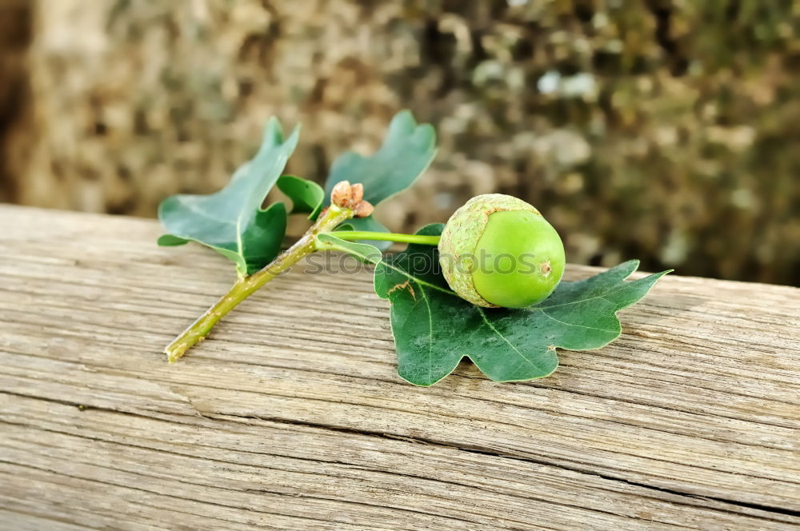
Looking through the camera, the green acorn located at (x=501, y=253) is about 12.0 centimeters away.
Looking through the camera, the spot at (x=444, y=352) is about 12.2 centimeters away.
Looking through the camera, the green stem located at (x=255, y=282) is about 14.3 centimeters away.
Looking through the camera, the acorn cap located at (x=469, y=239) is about 12.3 centimeters away.
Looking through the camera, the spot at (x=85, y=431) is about 12.6 centimeters away.
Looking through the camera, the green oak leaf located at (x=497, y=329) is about 12.5 centimeters away.
